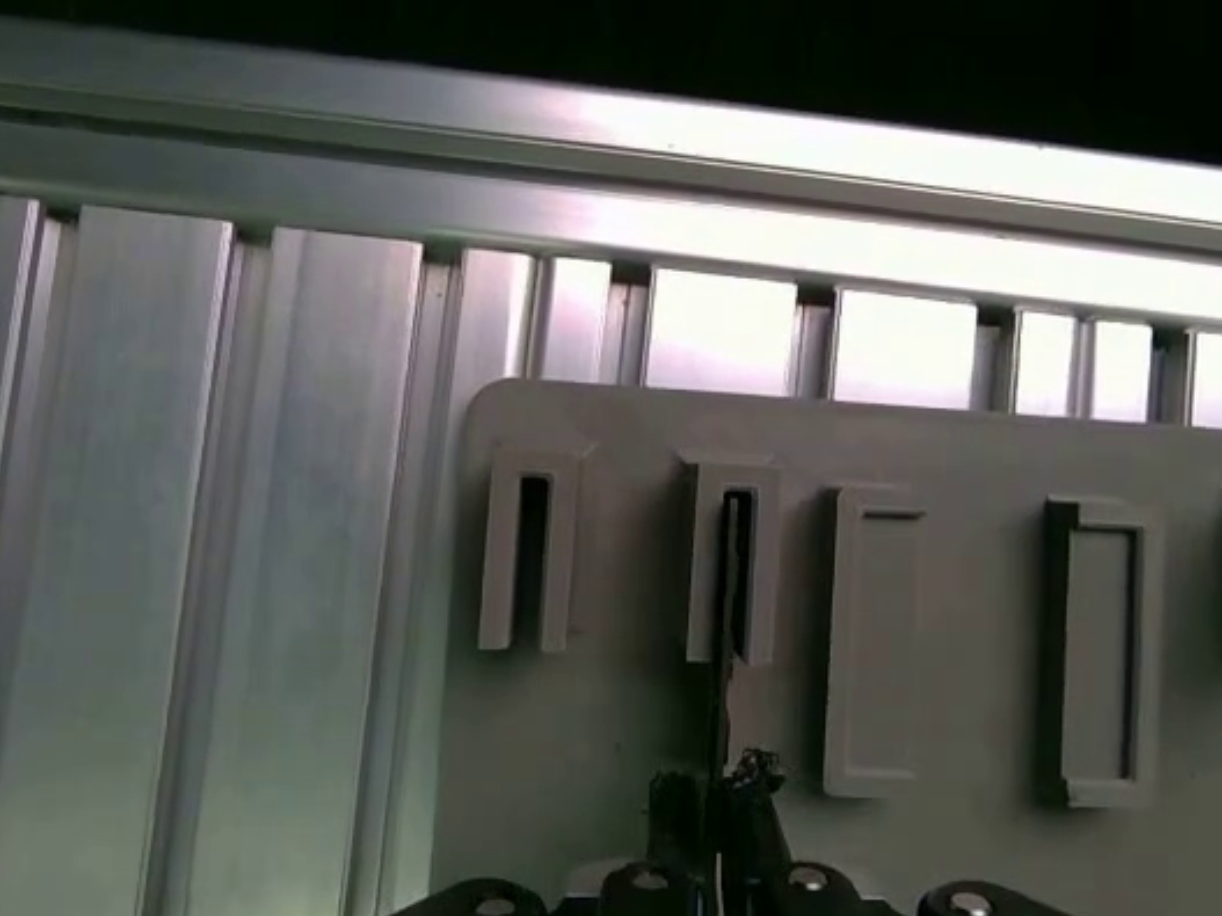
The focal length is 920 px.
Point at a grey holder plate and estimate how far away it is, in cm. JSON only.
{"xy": [1033, 708], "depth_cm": 18.7}
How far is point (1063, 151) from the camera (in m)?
0.200
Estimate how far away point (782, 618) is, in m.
0.185
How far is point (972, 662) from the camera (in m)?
0.187
